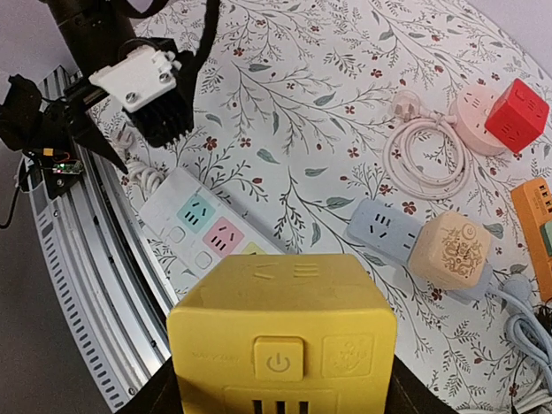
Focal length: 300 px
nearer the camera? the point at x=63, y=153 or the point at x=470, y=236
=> point at x=470, y=236
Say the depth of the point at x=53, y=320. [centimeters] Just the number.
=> 32.7
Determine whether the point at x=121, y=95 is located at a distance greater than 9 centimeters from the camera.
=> Yep
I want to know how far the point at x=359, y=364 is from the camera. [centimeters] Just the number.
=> 6.6
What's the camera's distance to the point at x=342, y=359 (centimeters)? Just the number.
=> 6.7
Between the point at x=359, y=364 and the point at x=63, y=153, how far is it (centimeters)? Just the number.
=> 48.2
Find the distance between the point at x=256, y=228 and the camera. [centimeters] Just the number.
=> 33.7
